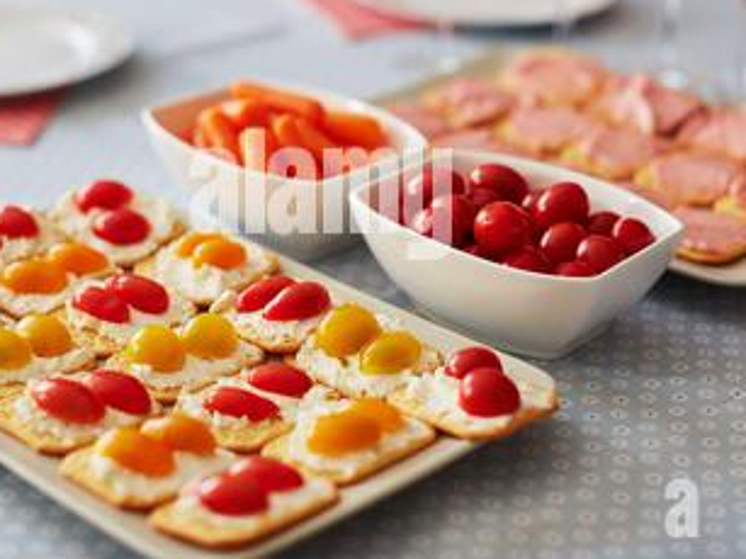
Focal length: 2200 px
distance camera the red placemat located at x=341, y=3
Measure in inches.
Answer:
60.4 inches.
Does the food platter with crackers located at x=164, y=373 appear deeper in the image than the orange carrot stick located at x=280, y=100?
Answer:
Nope.
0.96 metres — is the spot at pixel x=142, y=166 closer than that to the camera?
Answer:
Nope.
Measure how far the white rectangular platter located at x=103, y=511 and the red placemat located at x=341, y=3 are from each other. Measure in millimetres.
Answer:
715 millimetres.
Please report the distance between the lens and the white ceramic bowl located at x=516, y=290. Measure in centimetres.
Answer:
99.1 centimetres.
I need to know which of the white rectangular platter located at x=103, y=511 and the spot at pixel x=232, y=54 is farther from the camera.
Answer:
The spot at pixel x=232, y=54.
